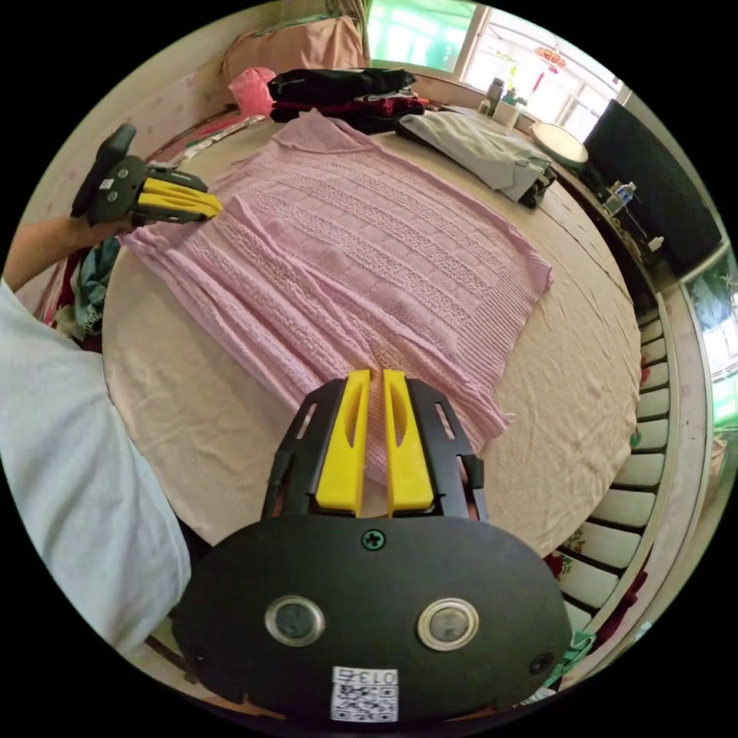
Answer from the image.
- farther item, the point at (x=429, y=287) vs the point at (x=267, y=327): the point at (x=429, y=287)
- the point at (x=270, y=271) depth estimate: 17.9 cm
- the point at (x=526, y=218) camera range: 27.5 cm
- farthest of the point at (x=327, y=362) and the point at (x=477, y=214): the point at (x=477, y=214)
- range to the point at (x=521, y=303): 21.8 cm
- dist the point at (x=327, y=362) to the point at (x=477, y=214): 31.4 cm
